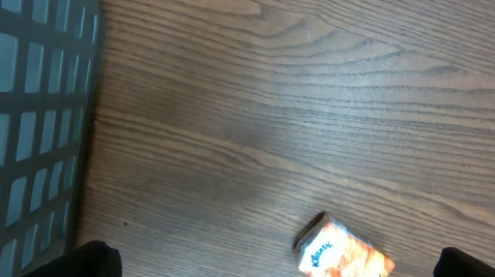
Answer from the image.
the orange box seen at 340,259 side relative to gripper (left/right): Right
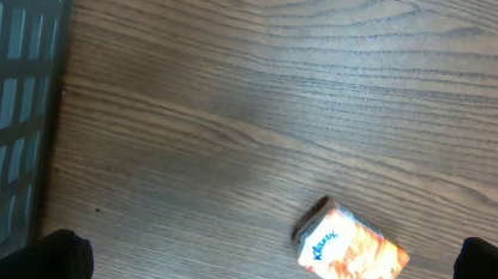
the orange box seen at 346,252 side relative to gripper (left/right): Right
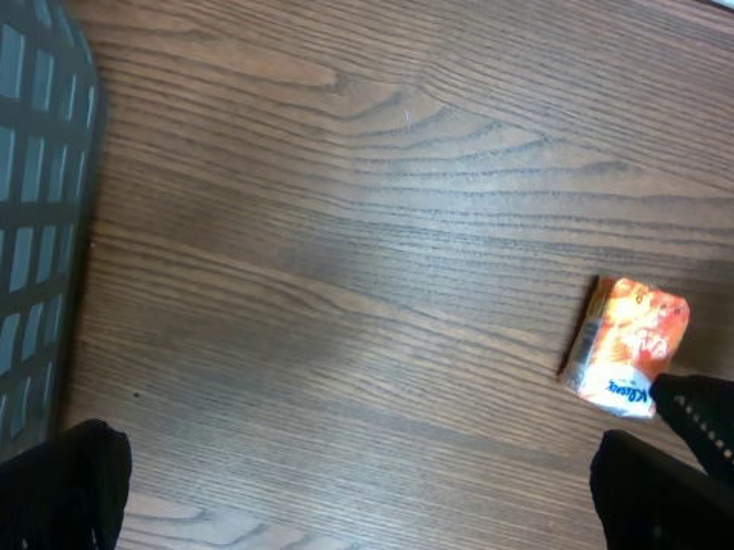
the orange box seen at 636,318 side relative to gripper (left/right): Right
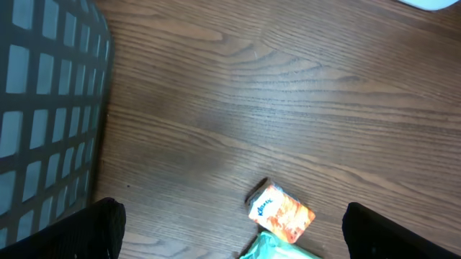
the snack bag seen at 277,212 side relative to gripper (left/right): Right
